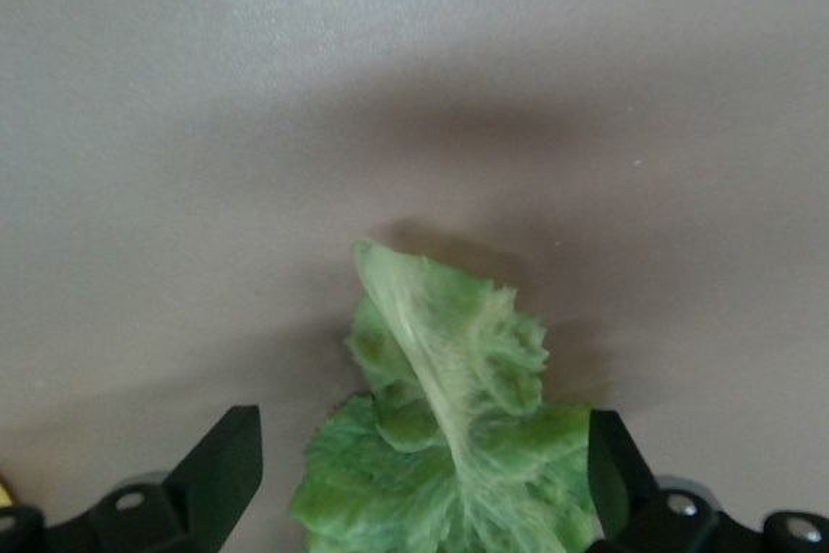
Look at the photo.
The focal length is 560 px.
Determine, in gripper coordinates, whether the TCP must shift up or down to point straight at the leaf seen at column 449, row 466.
Move down.
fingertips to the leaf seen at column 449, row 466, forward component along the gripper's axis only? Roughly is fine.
0.02m in the pointing direction.
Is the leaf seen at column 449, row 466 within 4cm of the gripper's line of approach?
yep
